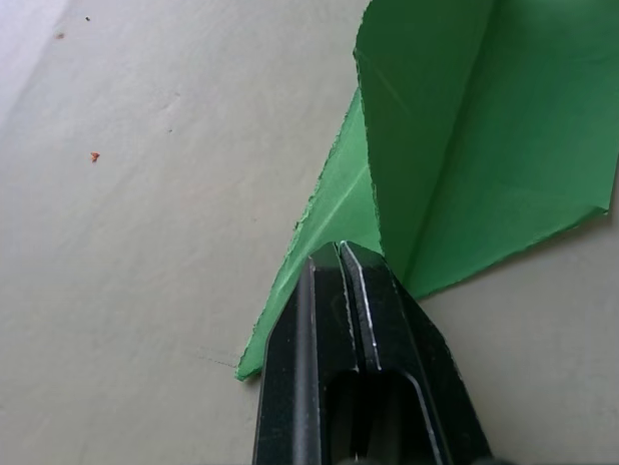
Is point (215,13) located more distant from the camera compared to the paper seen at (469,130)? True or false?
true
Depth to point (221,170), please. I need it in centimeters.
12.8
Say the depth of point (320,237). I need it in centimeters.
11.2
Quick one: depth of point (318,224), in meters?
0.114
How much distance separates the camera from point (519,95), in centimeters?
11.6
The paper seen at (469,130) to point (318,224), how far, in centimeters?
5.2
